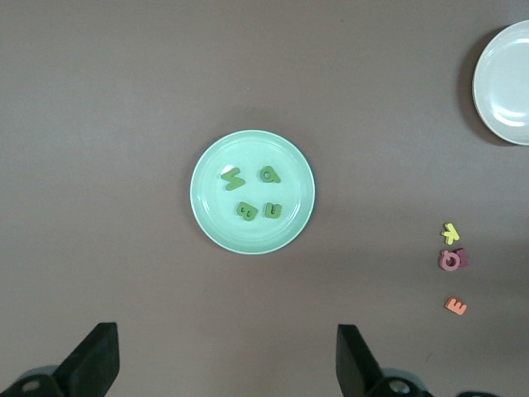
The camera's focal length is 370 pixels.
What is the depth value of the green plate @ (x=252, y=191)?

61.8 centimeters

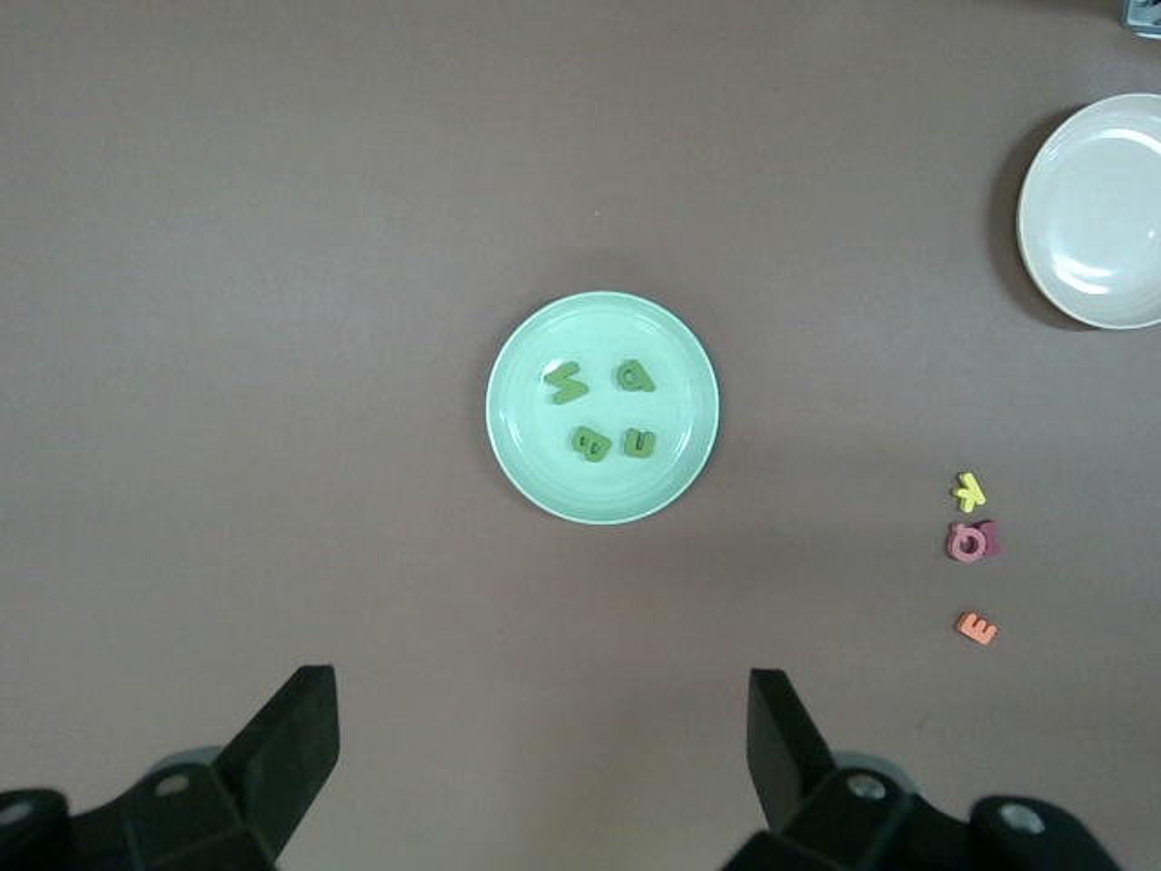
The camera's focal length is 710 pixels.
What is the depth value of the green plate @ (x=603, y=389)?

62.1 centimeters

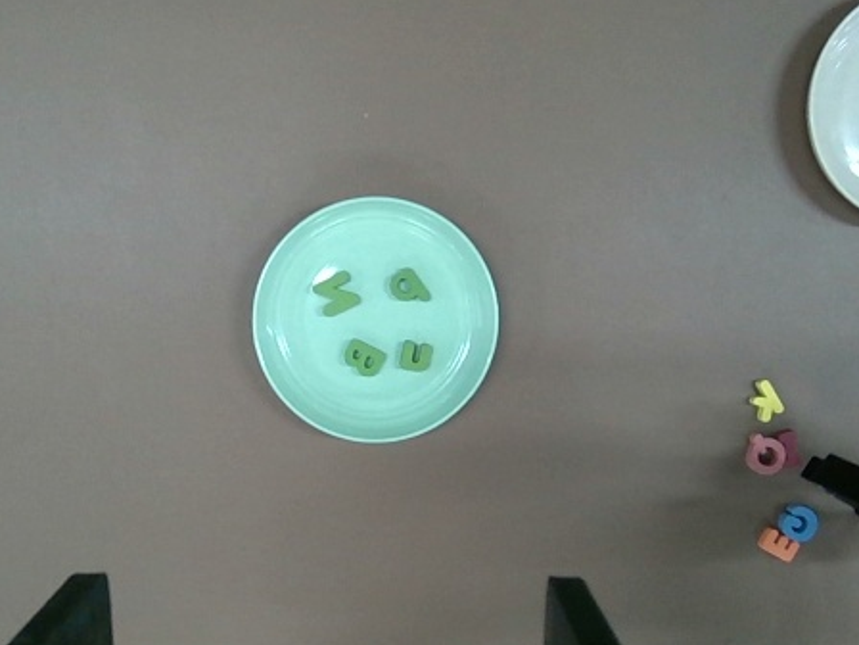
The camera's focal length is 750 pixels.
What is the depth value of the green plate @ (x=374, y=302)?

62.3 centimeters

